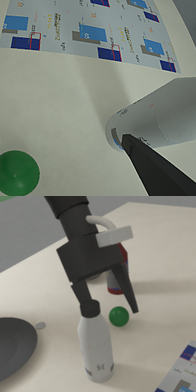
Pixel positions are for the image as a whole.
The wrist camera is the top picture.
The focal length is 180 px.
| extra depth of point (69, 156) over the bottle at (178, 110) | 3 in |
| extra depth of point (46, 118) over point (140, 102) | 1 in |
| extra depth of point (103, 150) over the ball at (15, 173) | 3 in |
